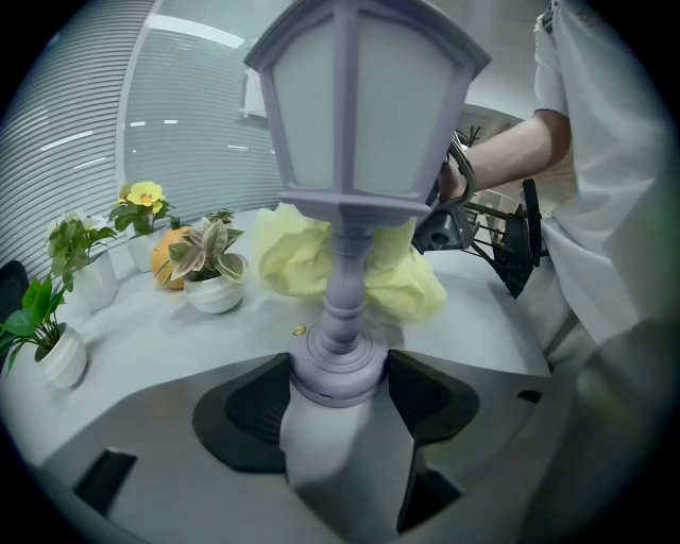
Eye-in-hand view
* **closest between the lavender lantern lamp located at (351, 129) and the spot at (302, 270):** The lavender lantern lamp located at (351, 129)
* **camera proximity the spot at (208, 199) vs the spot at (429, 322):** The spot at (429, 322)
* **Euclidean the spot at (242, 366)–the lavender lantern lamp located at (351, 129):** 10 cm
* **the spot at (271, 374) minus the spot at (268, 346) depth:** -5 cm
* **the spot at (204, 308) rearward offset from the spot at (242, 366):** 6 cm
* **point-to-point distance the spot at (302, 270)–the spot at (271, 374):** 6 cm
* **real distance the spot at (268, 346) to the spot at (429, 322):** 16 cm
